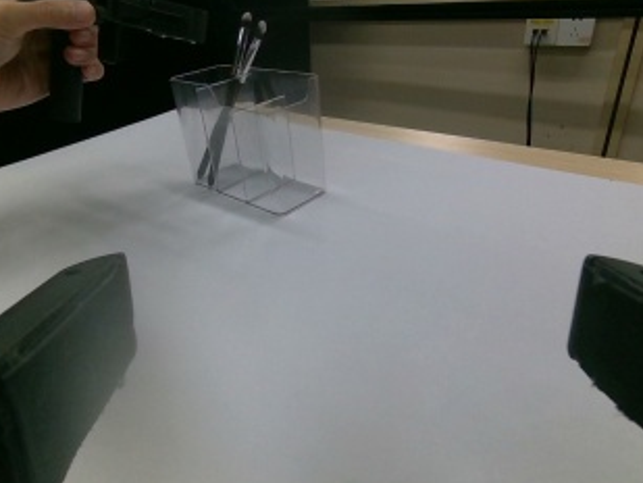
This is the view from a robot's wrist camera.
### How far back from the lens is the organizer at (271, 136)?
33.2 cm

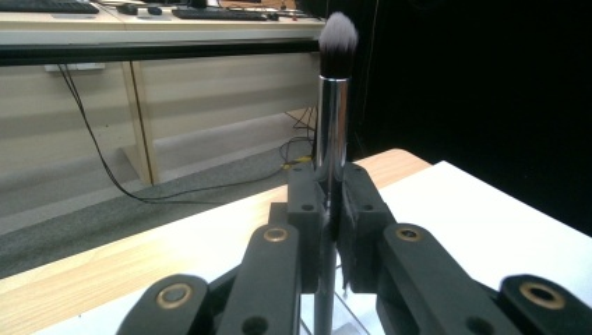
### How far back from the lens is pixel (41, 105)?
102.4 cm

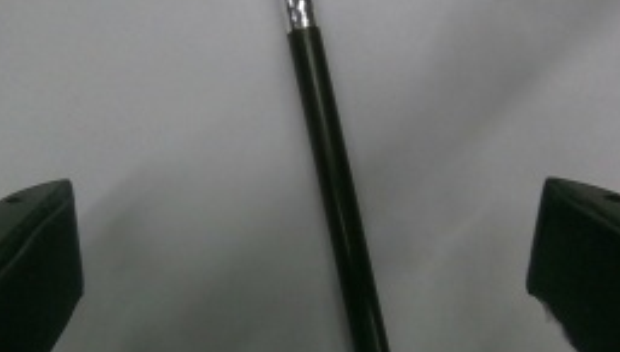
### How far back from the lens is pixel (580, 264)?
8.6 cm

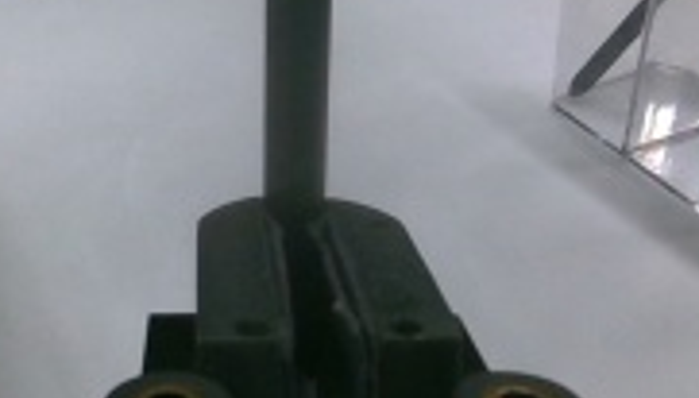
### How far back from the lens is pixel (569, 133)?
31.3 cm

